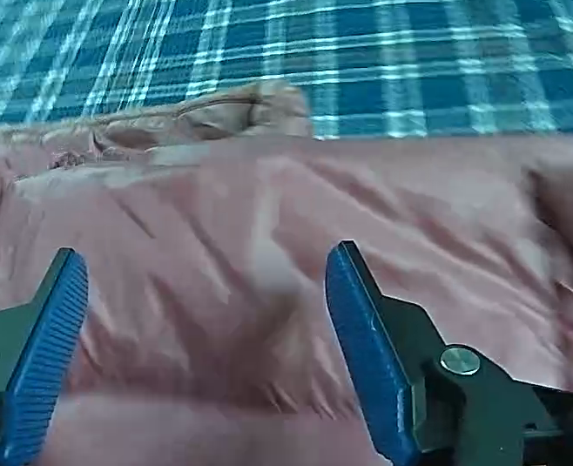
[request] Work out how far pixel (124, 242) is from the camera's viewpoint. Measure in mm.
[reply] 176mm.
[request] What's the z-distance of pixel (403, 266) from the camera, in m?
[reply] 0.162m.
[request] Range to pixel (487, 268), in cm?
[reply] 16.1cm.
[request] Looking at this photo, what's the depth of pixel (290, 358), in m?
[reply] 0.151m.
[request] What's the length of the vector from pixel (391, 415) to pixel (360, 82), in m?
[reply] 0.213m.
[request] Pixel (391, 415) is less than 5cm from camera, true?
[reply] No.
